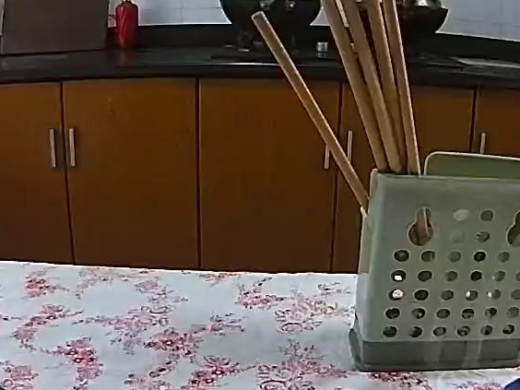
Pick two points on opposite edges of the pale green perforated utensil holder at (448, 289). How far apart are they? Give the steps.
True size ≈ 15.3 cm
Opposite edges: (444, 369), (469, 154)
Size in pixels = √((469 − 444)² + (369 − 154)²) = 216 px
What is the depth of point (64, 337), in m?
0.405
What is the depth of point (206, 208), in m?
1.559
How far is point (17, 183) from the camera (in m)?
1.538
